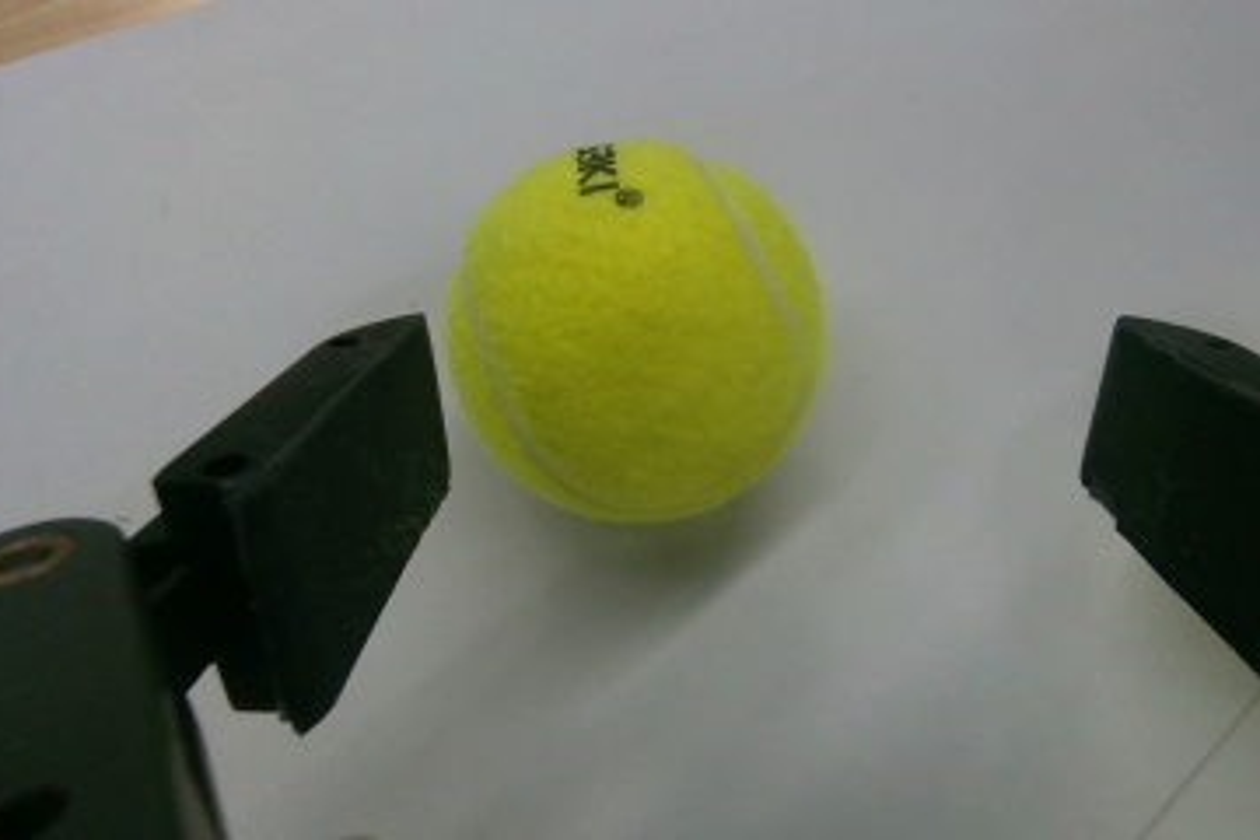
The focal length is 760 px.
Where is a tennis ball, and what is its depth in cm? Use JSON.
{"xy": [638, 330], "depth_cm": 10.5}
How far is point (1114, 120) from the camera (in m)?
0.226
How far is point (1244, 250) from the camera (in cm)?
20.7
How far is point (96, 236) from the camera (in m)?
0.176
